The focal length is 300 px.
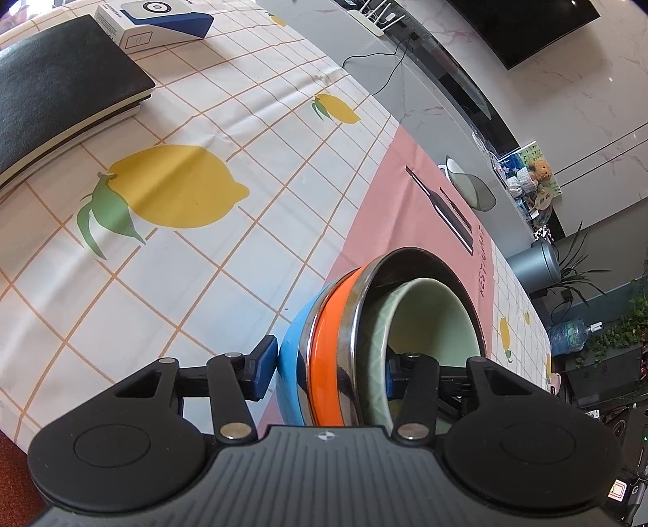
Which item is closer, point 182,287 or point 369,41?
point 182,287

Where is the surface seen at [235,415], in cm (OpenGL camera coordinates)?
(-2.2, -3.5, -6.6)

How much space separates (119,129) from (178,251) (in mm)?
105

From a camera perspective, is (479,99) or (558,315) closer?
(479,99)

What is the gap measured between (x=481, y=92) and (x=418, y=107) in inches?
16.33

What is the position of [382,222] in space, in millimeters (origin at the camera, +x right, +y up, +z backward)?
(59, 50, -303)

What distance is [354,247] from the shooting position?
26.3cm

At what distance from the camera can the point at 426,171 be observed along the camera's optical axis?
42.9 centimetres

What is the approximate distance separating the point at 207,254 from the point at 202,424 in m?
0.101

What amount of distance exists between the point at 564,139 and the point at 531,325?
51.36 inches

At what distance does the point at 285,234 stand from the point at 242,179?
0.174ft

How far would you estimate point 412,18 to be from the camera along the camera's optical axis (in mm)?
1034

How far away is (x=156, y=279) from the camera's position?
6.00 inches

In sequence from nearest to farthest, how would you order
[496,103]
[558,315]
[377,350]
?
[377,350], [496,103], [558,315]

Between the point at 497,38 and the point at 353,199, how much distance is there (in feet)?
4.465

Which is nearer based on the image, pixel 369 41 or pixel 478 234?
pixel 478 234

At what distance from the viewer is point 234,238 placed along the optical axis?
0.194 meters

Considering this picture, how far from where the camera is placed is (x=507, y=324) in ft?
1.480

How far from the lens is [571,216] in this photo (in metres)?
1.402

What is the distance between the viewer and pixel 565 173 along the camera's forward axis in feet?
4.110

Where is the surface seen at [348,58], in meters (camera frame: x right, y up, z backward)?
(0.106, 0.959, -1.117)

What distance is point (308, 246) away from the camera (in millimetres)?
231

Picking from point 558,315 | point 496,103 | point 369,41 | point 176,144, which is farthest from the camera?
point 558,315
